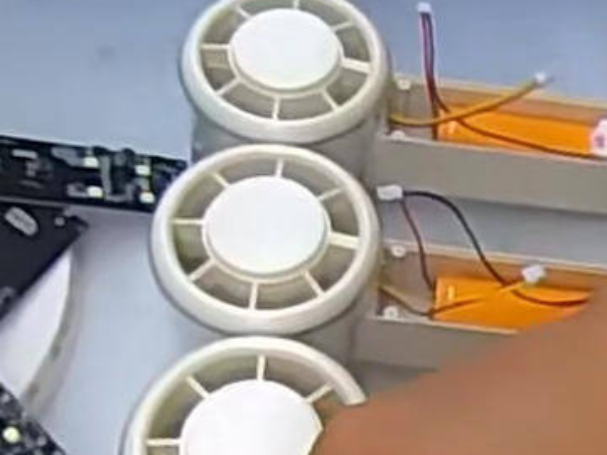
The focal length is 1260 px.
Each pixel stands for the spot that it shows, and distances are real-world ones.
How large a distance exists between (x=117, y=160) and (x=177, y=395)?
0.12 metres

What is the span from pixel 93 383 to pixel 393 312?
0.306 ft

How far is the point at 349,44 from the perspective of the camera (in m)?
0.37

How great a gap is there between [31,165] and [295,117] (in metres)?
0.09

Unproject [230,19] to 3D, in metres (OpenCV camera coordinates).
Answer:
(-0.020, -0.060, 0.370)

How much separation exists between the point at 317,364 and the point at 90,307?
4.06 inches

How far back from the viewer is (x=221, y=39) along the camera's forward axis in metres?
0.37

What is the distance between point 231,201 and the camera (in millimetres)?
332

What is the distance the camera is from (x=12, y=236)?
38.0 centimetres

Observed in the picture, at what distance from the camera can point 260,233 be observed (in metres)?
0.33

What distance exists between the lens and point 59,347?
14.55 inches

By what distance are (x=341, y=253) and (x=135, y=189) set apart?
9.8 centimetres

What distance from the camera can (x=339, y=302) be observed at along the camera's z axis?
0.32 m

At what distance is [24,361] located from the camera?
36.2cm

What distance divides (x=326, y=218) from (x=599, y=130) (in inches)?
3.81

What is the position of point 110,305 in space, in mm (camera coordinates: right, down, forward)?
(-56, 23, 386)

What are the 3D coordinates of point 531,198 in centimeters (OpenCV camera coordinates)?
(7.0, -0.9, 38.4)

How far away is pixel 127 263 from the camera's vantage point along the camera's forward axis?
0.39 m
